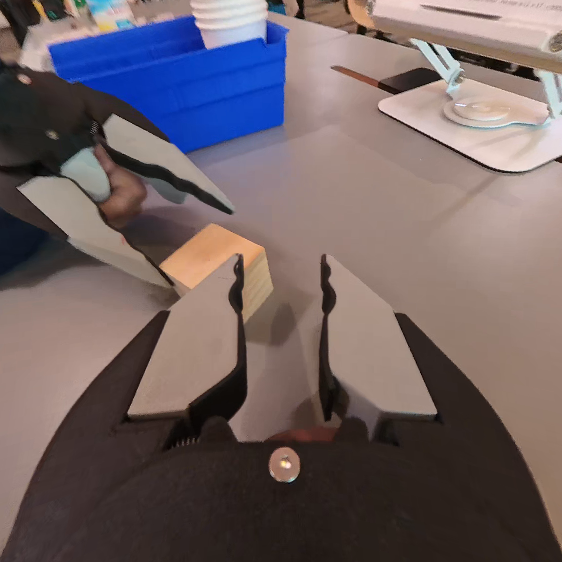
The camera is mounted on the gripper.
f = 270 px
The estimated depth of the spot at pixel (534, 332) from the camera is 17.7 cm.
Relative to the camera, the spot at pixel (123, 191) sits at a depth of 21.5 cm.
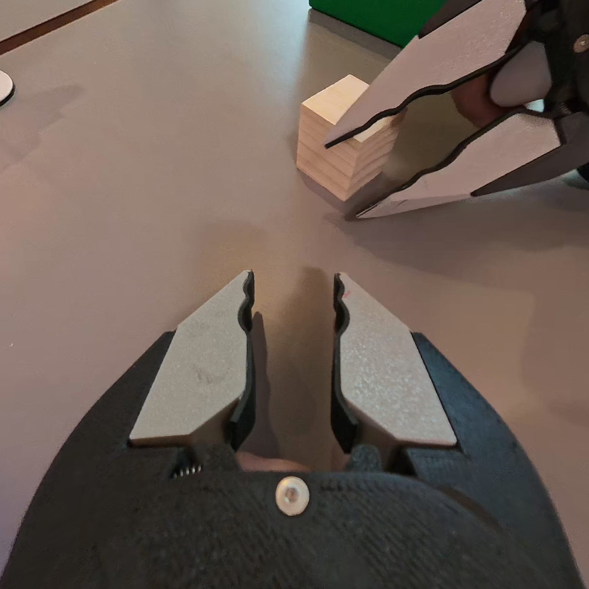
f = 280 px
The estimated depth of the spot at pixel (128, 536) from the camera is 4.4 cm.
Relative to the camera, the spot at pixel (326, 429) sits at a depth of 14.7 cm.
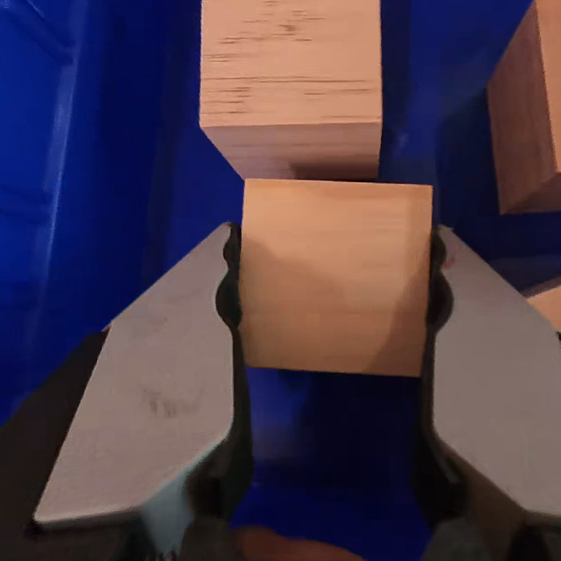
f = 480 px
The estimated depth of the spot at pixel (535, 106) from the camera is 12.9 cm.
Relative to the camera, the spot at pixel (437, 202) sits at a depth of 17.3 cm.
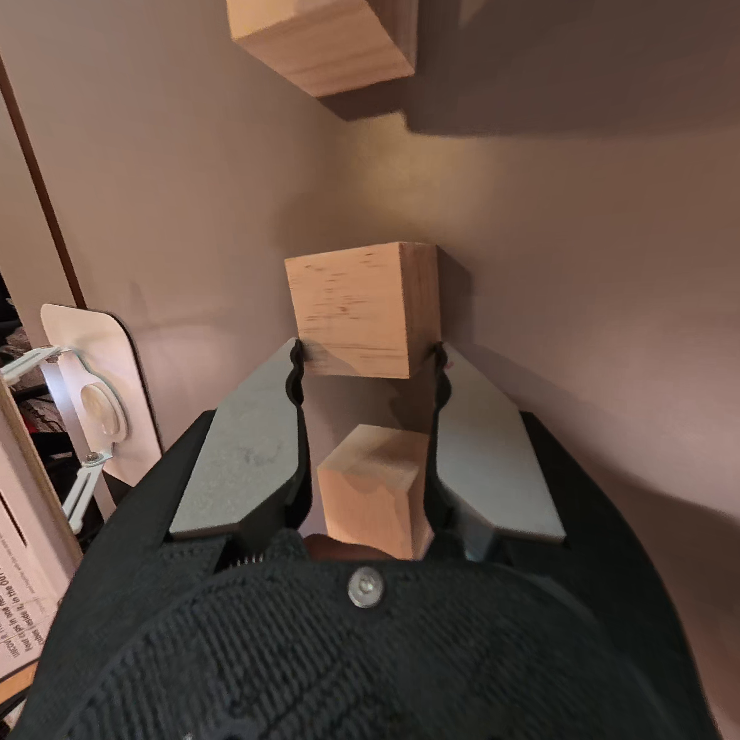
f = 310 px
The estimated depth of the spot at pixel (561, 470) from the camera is 7.4 cm.
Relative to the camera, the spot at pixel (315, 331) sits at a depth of 13.1 cm.
